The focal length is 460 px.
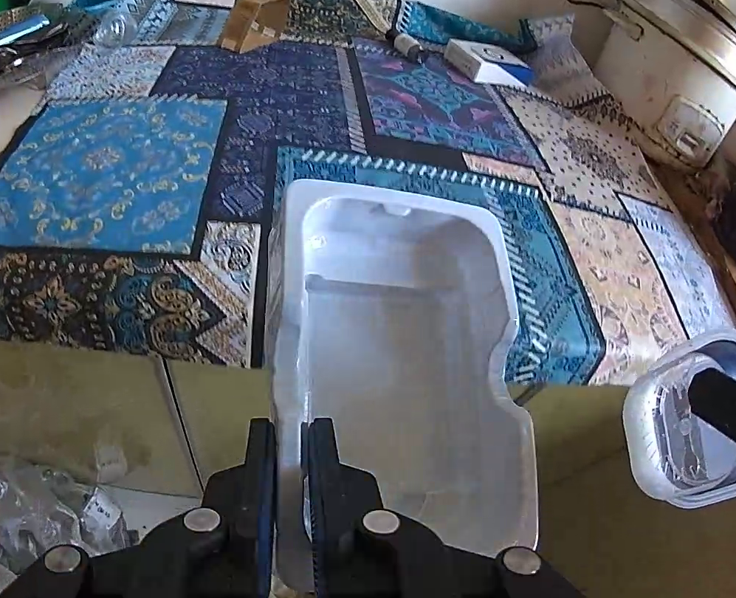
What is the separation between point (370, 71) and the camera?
478mm

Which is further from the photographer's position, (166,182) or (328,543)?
(166,182)

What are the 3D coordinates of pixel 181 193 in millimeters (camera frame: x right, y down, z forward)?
(-128, -76, 293)

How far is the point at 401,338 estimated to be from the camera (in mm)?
139

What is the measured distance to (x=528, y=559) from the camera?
6.4cm

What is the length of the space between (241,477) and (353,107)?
39.9 centimetres

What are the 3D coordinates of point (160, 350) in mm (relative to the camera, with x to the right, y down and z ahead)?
(-126, 31, 254)

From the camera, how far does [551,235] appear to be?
0.370 meters

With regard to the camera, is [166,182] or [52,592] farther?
[166,182]

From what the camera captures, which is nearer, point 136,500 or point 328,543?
point 328,543

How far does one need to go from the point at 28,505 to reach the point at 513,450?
0.815 metres

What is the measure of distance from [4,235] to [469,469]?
31.3 centimetres

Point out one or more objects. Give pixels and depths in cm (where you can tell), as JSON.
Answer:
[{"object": "white plastic tray", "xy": [403, 360], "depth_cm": 13.6}, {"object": "rice cooker", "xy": [676, 57]}, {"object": "small dark bottle", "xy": [403, 43], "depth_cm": 52.1}, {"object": "blue-white box", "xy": [488, 61], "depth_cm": 52.5}]

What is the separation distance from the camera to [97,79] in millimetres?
368

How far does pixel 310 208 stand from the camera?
11.8 cm

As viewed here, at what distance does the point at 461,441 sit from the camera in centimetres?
12.9

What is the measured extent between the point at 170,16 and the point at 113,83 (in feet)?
0.644

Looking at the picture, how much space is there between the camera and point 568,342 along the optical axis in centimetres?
30.2
